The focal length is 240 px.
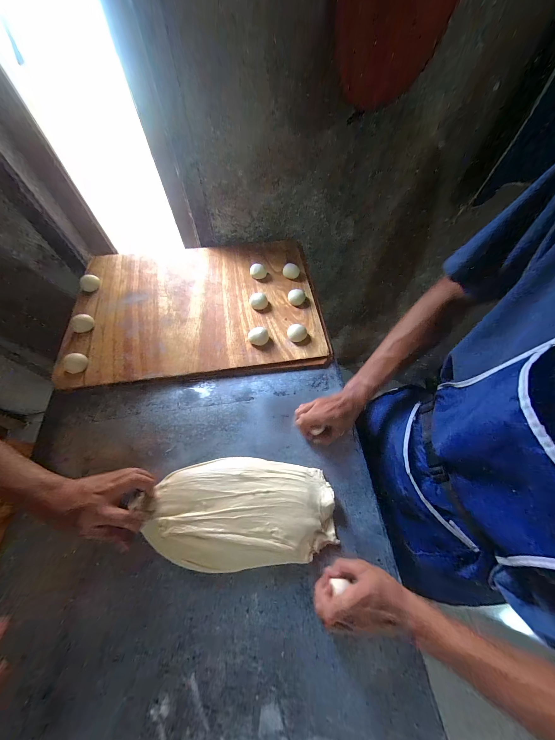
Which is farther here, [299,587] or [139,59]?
[139,59]

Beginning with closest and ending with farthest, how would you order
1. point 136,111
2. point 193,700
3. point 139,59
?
1. point 193,700
2. point 139,59
3. point 136,111

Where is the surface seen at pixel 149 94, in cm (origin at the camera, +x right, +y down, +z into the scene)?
(-26.4, -56.7, 48.7)

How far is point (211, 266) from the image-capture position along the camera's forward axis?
0.680m

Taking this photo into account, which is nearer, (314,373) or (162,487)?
(162,487)

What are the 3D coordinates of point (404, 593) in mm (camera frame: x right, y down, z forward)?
(173, 305, 322)

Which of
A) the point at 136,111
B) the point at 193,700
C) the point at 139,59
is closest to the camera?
the point at 193,700

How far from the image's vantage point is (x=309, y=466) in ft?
1.467

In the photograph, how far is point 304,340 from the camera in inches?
21.80

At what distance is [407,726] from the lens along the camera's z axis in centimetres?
30.0

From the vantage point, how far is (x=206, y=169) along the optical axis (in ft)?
1.917

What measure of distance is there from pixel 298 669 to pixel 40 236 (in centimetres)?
108.8

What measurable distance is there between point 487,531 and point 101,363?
0.733 meters

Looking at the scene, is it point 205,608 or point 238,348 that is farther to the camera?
point 238,348

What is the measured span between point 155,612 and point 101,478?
0.213 meters

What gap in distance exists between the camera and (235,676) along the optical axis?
12.44 inches

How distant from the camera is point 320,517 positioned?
38.9 cm

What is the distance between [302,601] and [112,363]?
1.862 ft

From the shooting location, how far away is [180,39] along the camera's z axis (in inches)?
14.86

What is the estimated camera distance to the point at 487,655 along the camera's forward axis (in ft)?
0.877

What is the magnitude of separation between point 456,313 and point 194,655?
0.614 m

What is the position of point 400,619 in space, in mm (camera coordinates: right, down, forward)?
(159, 324, 306)

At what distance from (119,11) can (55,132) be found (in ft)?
1.010
